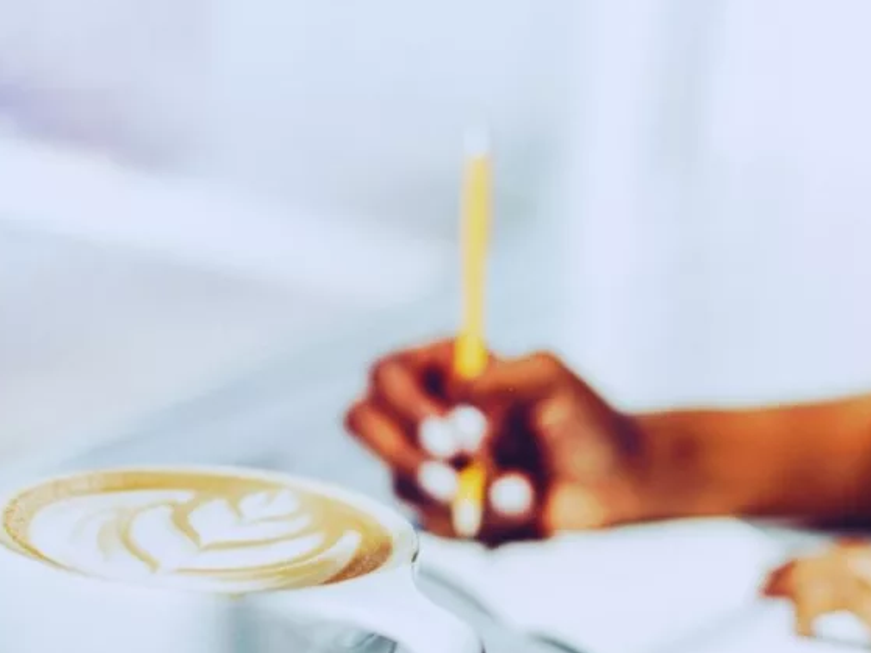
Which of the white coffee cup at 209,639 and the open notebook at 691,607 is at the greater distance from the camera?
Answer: The open notebook is further.
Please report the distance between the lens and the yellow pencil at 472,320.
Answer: I'd estimate 84 cm.
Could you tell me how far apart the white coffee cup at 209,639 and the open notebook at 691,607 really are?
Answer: My estimate is 27 cm.
